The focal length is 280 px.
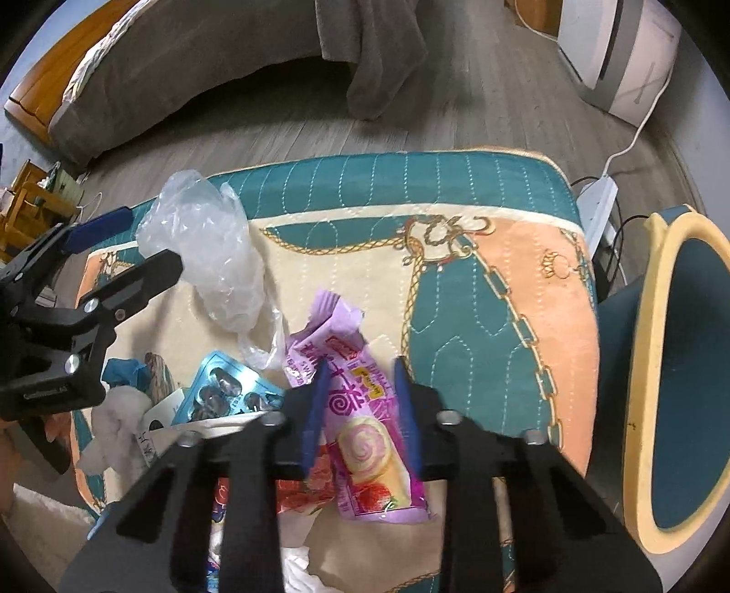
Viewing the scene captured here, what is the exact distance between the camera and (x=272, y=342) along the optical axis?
0.155 metres

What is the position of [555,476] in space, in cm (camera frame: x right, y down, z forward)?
(5.1, 4.7, 4.9)

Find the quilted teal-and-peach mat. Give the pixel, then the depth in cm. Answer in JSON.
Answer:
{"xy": [502, 296], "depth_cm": 13.0}

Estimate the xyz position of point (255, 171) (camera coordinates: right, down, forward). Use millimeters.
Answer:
(-80, -95, 185)

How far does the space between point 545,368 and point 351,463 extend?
0.105 m

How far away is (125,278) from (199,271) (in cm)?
4.7

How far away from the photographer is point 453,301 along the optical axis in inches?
5.33

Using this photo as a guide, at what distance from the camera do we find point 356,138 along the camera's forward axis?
1.625 ft

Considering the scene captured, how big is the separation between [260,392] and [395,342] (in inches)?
3.00

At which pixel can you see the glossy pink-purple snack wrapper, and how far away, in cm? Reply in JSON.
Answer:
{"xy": [360, 438], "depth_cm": 11.4}

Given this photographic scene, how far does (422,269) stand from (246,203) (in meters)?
0.128

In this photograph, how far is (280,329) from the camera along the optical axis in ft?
0.512

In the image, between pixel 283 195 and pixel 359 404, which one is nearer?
pixel 359 404

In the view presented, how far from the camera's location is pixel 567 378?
0.363 feet

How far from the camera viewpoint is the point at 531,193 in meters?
0.139

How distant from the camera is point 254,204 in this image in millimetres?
175

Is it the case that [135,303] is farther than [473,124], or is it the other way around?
[473,124]

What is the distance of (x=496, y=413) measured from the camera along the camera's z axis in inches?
4.54

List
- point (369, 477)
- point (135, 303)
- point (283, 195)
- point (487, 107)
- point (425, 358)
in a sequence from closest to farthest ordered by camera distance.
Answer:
1. point (135, 303)
2. point (369, 477)
3. point (425, 358)
4. point (283, 195)
5. point (487, 107)
